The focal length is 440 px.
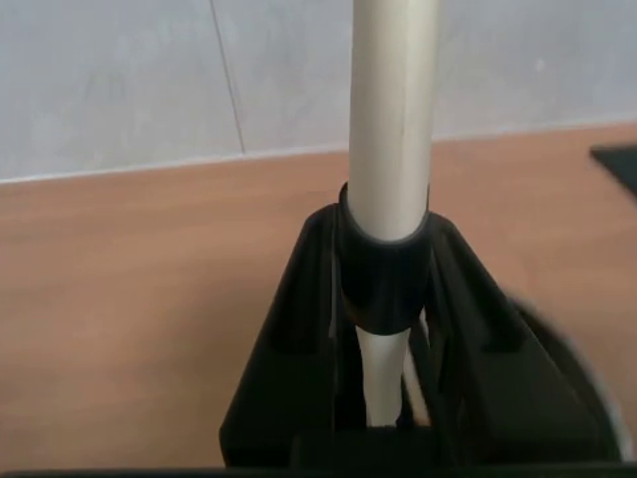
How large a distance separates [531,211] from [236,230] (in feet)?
1.270

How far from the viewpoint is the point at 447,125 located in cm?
68.9

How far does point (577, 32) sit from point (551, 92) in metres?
0.094

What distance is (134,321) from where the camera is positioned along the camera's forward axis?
0.440m

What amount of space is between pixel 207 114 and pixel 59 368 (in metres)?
0.394

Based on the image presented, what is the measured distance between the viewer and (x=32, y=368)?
1.326ft

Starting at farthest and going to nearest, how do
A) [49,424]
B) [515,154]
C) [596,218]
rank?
[515,154], [596,218], [49,424]

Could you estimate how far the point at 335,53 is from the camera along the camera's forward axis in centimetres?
59.3

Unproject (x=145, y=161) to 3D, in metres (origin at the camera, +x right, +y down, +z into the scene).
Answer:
(-0.268, -0.121, 0.688)

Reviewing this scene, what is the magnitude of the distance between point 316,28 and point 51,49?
0.337 metres

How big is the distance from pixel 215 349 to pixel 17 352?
0.186m

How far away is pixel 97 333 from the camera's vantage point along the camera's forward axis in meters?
0.431

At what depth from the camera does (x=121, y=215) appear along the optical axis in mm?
566

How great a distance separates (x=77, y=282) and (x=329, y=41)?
43.1cm

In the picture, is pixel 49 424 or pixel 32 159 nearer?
pixel 49 424

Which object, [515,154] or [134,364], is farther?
[515,154]

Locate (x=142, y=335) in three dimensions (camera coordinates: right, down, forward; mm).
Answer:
(-170, 93, 427)

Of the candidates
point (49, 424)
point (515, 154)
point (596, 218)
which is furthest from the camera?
point (515, 154)

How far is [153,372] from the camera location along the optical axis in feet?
1.300

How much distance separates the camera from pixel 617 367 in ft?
1.255

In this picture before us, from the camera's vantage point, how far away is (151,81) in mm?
603

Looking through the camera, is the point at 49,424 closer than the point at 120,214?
Yes

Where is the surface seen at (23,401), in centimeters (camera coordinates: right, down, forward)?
(-25.3, 14.0, 38.1)
